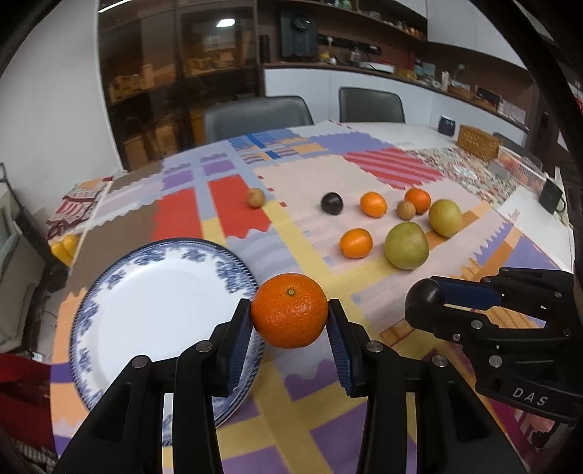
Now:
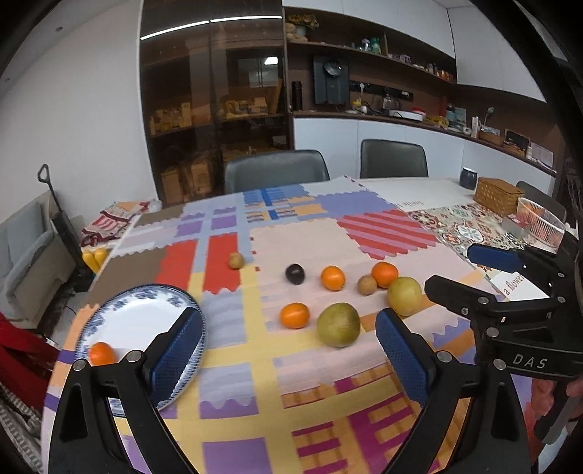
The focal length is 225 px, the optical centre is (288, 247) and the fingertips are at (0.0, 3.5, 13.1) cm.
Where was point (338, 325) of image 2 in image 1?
[416, 243]
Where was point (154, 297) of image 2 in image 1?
[162, 258]
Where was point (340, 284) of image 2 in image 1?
[382, 209]
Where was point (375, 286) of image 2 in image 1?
[414, 211]
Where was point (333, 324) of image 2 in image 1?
[411, 243]
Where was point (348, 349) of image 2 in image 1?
[419, 271]
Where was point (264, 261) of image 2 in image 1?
[286, 197]
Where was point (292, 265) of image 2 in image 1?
[329, 194]
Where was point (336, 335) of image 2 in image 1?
[415, 255]
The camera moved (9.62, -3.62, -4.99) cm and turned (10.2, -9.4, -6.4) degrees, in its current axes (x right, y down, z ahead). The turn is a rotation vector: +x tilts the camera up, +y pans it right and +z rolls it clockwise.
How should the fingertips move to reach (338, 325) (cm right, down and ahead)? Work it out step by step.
In image 1: (416, 243)
Lens distortion: too large to triangulate
Depth by eye ~ 21.1 cm
Right of the camera ~ 4.9 cm
Down from the camera ~ 7.8 cm
From the fingertips = (right, down, depth) - fingertips = (4.9, 7.8, 21.1) - (0.0, 3.5, 13.1) = (4.9, 4.3, 8.0) cm
If I closed now, would that point be between the fingertips? no
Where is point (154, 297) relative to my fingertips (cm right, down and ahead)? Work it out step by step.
In image 1: (162, 258)
Lens distortion: too large to triangulate
Depth by eye ~ 29.1 cm
Right of the camera ~ -20.5 cm
Down from the camera ~ 7.6 cm
From the fingertips = (right, down, depth) - fingertips = (-20.5, 7.6, 29.1) - (0.0, 3.5, 13.1) = (-20.5, 4.1, 16.0) cm
If I closed now, would that point be between the fingertips? no
